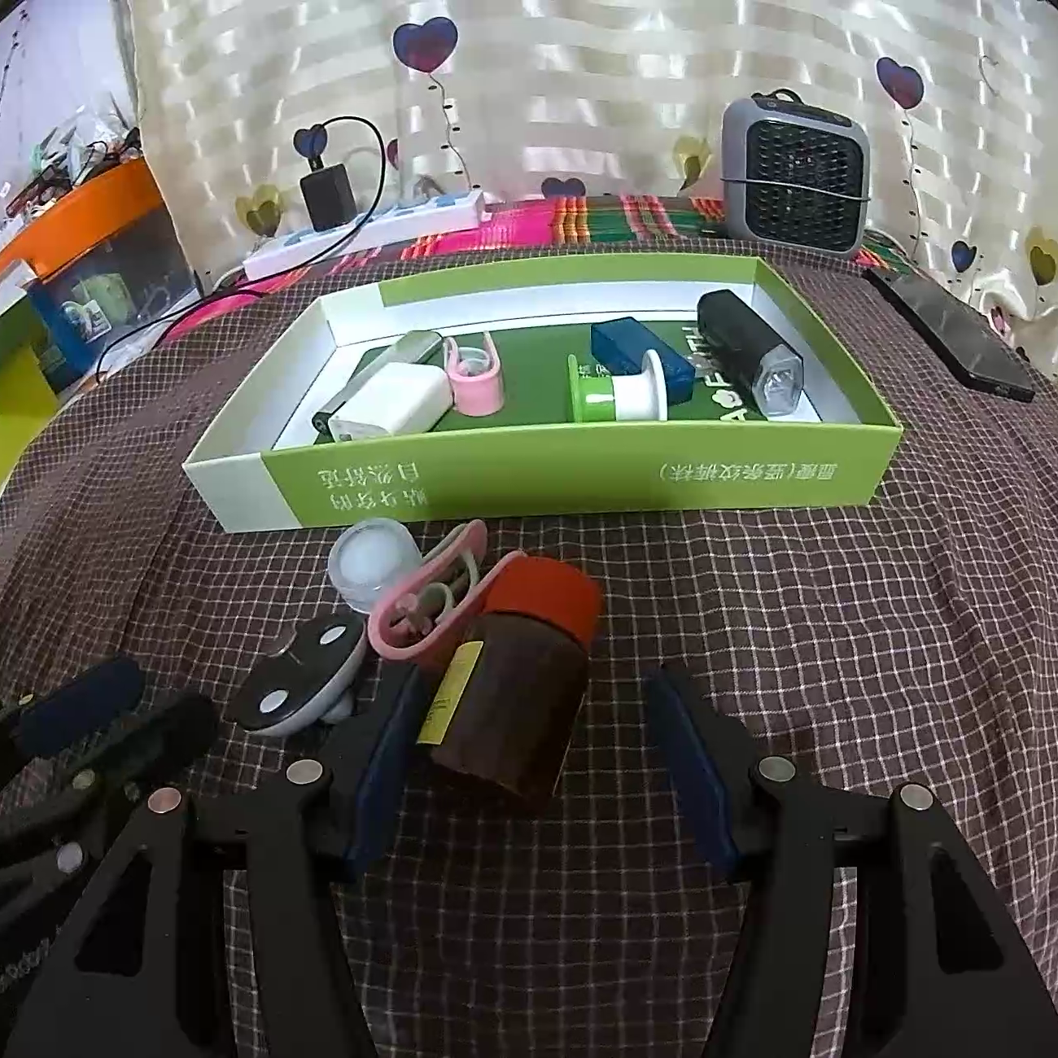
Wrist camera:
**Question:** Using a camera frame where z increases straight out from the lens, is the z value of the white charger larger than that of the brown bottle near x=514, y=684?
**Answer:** yes

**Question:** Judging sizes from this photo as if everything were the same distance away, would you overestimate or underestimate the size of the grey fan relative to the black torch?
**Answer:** underestimate

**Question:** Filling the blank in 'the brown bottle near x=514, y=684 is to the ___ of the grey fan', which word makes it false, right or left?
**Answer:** right

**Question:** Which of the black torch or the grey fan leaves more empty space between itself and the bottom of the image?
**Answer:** the grey fan

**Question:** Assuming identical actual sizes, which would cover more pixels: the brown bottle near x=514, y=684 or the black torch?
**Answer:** the brown bottle

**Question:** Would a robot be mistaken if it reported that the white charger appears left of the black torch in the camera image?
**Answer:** no

